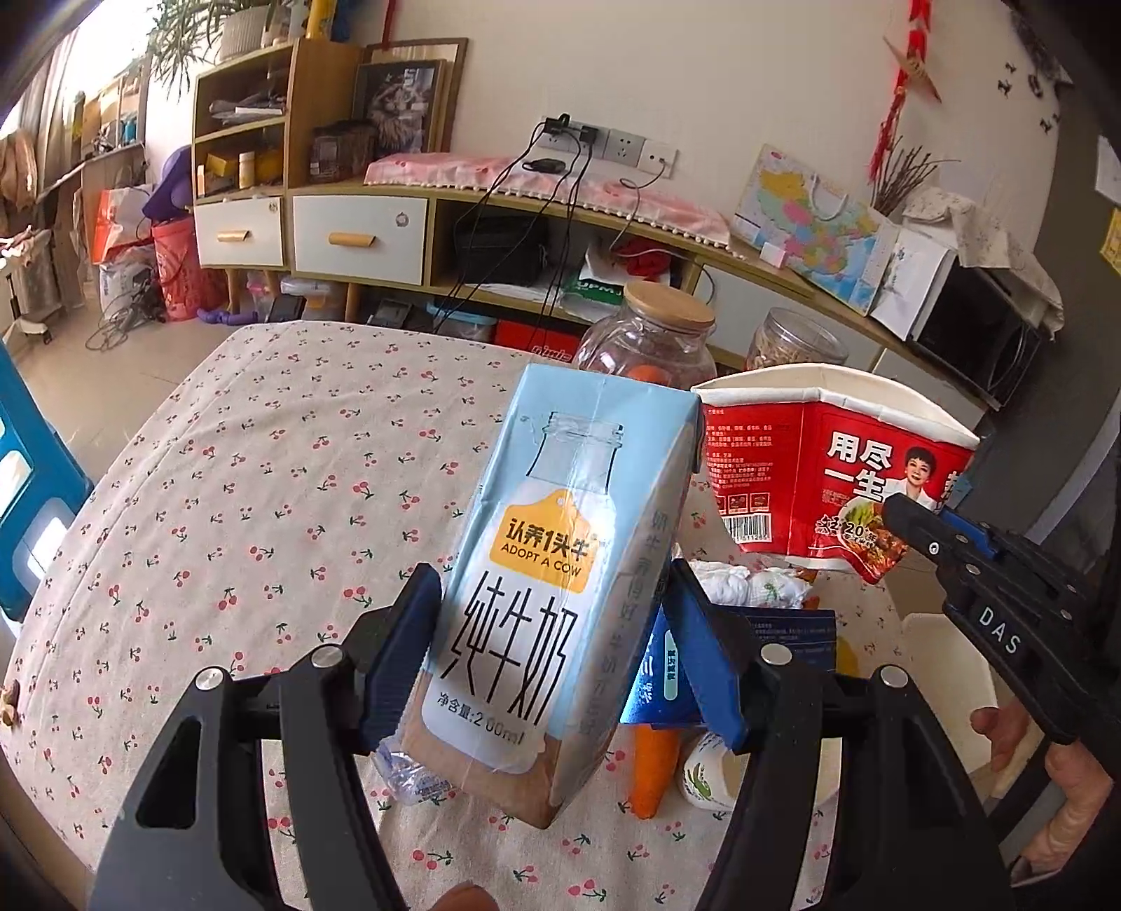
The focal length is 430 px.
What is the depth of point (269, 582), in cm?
22.5
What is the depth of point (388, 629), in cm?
7.9
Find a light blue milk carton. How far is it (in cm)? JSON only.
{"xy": [543, 631], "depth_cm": 8.8}
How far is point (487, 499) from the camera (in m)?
0.103
